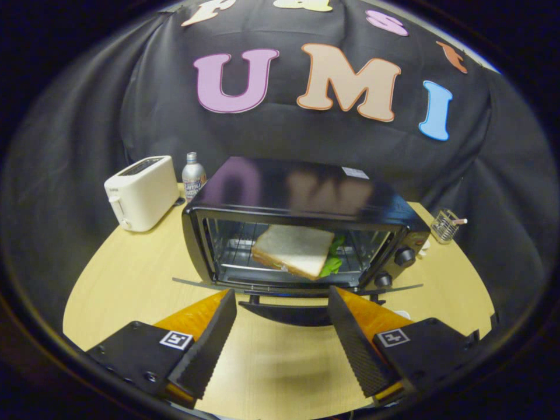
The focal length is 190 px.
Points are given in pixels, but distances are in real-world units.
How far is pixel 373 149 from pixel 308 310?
632 mm

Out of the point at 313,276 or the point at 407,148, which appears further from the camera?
the point at 407,148

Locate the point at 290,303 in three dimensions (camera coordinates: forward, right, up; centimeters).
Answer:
(28.7, 1.6, -18.0)

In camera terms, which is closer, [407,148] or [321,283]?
[321,283]

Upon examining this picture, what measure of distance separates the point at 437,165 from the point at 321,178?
707 mm

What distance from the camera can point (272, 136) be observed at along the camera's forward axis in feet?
2.021

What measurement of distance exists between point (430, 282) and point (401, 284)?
0.333ft

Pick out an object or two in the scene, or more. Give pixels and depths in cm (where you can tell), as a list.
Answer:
- white pop-up toaster (142, 192): 37.4 cm
- black toaster oven (305, 224): 20.2 cm
- small wire basket (445, 224)
- sandwich (296, 251): 26.0 cm
- small metal bottle (193, 175): 42.6 cm
- pale wooden table (142, 268): 30.3 cm

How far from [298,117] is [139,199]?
1.794 ft

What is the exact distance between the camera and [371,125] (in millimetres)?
555

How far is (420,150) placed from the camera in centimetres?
57.5

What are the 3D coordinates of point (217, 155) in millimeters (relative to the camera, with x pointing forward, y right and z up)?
(668, -236, 237)

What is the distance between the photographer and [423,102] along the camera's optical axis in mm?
455

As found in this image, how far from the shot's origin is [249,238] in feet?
1.176

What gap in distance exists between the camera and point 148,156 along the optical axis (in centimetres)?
64.6

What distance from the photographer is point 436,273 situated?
344 millimetres

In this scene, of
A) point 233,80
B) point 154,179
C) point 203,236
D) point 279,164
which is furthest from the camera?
point 233,80

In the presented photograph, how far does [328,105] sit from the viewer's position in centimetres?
52.6
